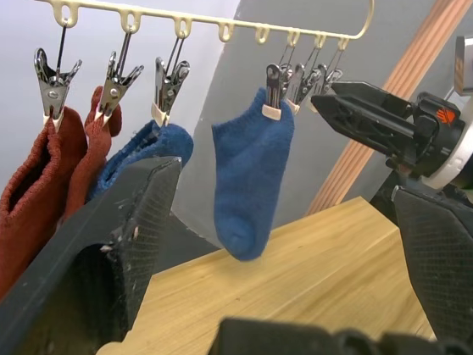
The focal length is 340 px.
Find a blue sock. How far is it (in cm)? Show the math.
Location: (253, 142)
Edge pixels: (216, 166), (281, 180)
Apparent size = √((281 - 216)² + (180 - 166)²) = 66 px
Real size ≈ 7.0 cm
Depth = focal length × real size / apparent size = 340 × 7.0 / 66 = 36.1 cm
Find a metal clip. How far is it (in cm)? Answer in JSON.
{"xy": [117, 84], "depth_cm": 20.8}
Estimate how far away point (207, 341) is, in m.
0.350
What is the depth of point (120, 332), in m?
0.072
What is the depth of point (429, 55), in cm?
58.2
